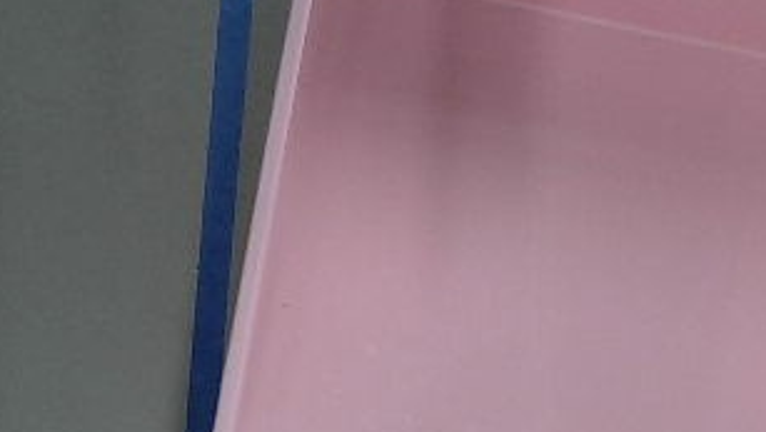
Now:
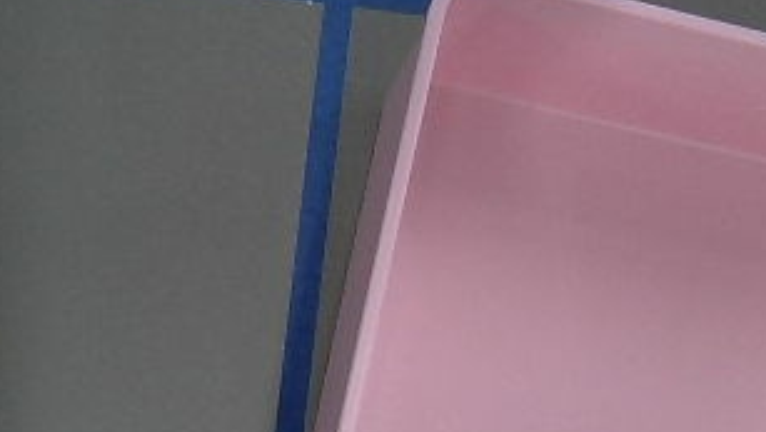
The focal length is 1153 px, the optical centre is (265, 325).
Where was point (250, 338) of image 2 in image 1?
[159, 260]
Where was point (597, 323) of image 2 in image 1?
[542, 234]
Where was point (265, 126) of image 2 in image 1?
[168, 24]
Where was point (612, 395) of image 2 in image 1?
[560, 313]
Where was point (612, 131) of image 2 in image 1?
[554, 20]
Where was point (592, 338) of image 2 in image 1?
[537, 251]
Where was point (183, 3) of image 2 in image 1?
out of view
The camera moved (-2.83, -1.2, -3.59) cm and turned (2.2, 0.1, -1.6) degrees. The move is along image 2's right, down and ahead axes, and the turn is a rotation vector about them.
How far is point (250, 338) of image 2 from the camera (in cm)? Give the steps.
Match in image 1: (159, 260)
Lens distortion: small
With the camera's turn undone = (159, 260) rotated by (-2.2, -0.1, 1.6) degrees = (158, 301)
Disparity in x = 158 - 250 = -92 px
Pixels from centre = 158 - 265 = -107 px
Depth = (focal length · move right - pixels from centre · move ahead) / disparity = (1153 · (-2.83) - (-107) · (-3.59)) / (-92) = (-3262.99 - 384.13) / (-92) = -3647.12 / (-92) = 39.6 cm
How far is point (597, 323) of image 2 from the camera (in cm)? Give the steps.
Match in image 1: (542, 234)
Lens distortion: small
With the camera's turn undone = (542, 234) rotated by (-2.2, -0.1, 1.6) degrees = (541, 286)
Disparity in x = 541 - 597 = -56 px
Pixels from centre = 541 - 265 = 276 px
Depth = (focal length · move right - pixels from centre · move ahead) / disparity = (1153 · (-2.83) - 276 · (-3.59)) / (-56) = (-3262.99 - (-990.84)) / (-56) = -2272.15 / (-56) = 40.6 cm
